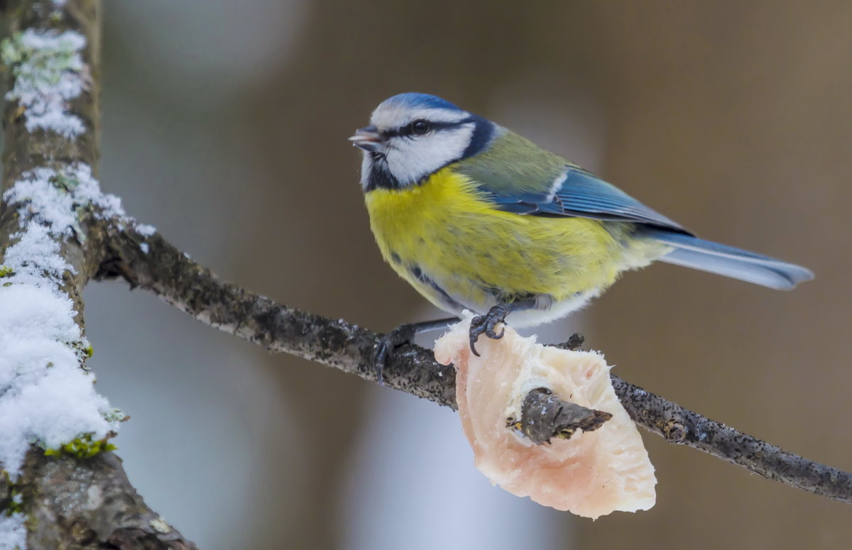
I'd like the distance from the camera to the bird.
A: 31 inches
B: 5 inches
C: 17 inches
D: 10 inches
D
Please report the distance between the lens and the spot at 336,140.
A: 9 inches
B: 14 inches
B
Looking at this photo, what's the depth of the spot at 158,467?
A: 14 inches
B: 9 inches
C: 19 inches
A
How much distance separates the camera from the spot at 798,313?
A: 7 inches
B: 3 inches
C: 13 inches
D: 25 inches
C
Depth to the spot at 643,338, please.
A: 7 inches
B: 24 inches
C: 13 inches
D: 44 inches
C
